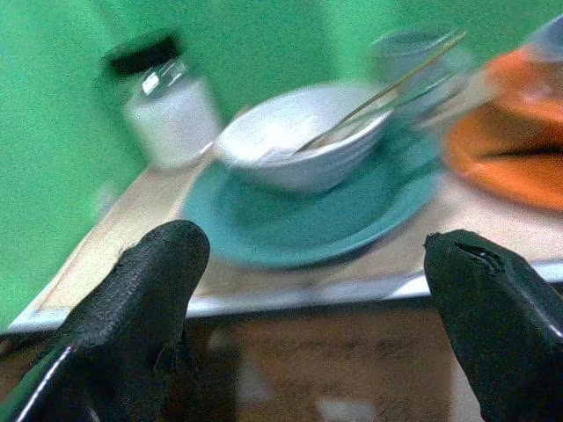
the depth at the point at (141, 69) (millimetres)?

About 392 millimetres from the camera.

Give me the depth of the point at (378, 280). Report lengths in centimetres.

Roughly 24.8 centimetres from the viewpoint.

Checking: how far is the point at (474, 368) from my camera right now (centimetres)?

About 7.6 centimetres.

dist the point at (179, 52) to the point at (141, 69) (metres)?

Approximately 0.050 metres.

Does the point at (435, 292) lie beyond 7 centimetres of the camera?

Yes.

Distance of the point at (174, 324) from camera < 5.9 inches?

Yes.

